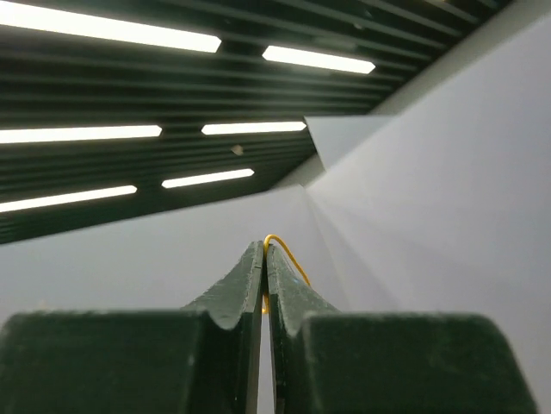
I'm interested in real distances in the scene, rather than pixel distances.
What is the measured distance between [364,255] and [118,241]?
596mm

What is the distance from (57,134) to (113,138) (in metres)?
0.376

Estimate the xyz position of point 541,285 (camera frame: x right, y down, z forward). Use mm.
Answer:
(454, 125, 554)

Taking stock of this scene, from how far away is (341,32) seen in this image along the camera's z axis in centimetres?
231.5

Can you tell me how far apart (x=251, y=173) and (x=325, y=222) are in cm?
326.2

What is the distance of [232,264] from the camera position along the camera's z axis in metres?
0.834

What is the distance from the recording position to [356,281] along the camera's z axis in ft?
3.068

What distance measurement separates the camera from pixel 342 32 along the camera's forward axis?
232.4 centimetres

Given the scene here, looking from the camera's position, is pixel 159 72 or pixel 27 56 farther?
pixel 159 72

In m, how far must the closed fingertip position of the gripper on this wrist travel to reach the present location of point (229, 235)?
0.716

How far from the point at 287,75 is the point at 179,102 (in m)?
0.852

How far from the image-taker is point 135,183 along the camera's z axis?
10.680 feet

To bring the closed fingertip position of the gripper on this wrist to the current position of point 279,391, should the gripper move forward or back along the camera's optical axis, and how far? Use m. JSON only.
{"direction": "back", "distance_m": 0.080}

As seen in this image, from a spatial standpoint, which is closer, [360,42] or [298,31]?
[298,31]

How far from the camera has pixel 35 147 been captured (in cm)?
219.7

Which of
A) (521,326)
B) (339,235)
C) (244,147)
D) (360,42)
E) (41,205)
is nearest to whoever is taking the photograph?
(521,326)

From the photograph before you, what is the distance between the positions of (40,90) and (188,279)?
1.627 metres

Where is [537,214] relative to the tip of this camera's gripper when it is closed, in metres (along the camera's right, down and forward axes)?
(0.431, -0.011, 0.383)

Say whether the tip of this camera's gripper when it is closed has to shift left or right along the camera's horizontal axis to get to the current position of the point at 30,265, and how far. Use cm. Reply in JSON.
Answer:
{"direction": "left", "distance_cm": 43.6}

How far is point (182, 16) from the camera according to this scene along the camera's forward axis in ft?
5.619

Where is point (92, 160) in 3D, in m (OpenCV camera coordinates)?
(-1.376, -0.384, 2.618)

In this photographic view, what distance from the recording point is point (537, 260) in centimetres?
54.9

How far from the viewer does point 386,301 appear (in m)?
0.858

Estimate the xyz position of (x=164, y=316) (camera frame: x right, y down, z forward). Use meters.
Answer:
(-0.010, 0.011, 0.034)

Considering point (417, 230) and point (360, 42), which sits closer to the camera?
point (417, 230)

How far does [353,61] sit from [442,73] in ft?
3.676

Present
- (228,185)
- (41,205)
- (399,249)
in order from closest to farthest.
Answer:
(399,249) < (41,205) < (228,185)
